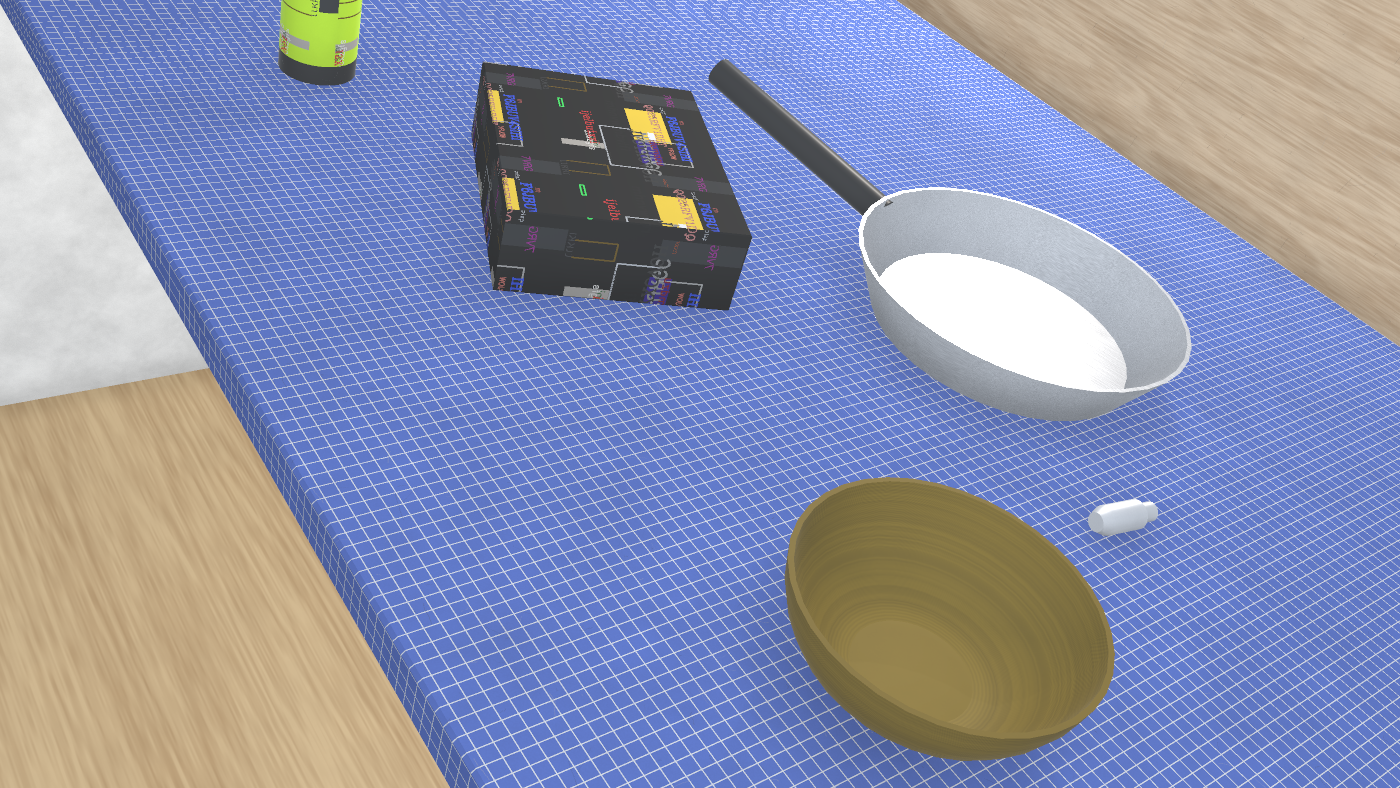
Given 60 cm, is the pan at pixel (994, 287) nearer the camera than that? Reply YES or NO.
NO
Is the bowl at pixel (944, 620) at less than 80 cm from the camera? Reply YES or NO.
YES
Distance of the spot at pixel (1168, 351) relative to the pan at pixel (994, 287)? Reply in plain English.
That's roughly 13.4 cm.
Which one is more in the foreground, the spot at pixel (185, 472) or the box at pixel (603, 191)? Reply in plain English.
It's the box at pixel (603, 191).
